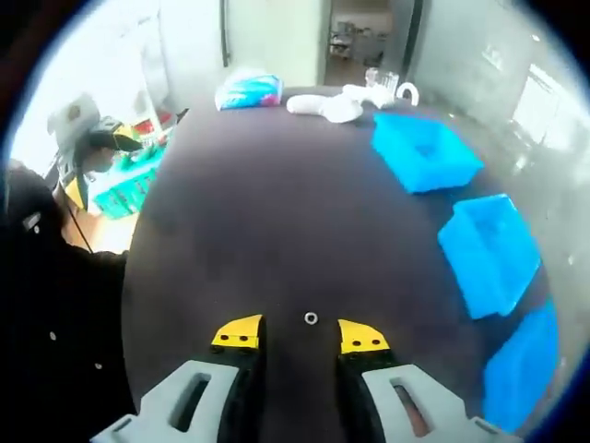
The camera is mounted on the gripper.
which of the bench at pixel [258, 203] and the small washer at pixel [311, 317] does the camera see from farther away
Answer: the bench
Which has the larger distance to the camera, the spot at [206, 79] or the spot at [293, 263]?
Answer: the spot at [206, 79]
Depth of the spot at [420, 329] from the viewer?
Answer: 5.2 inches
Distance of the spot at [448, 329] from the lens?
Answer: 5.1 inches
What's the distance from my viewpoint to the spot at [157, 339]?
Answer: 4.5 inches
Work out how far the spot at [319, 66] is from the camera's viewpoint.
Answer: 43.5 inches
How far would I have to move to get from the small washer at pixel [311, 317] to the bench at pixel [258, 203] in a straight line?
Answer: 4.9 inches
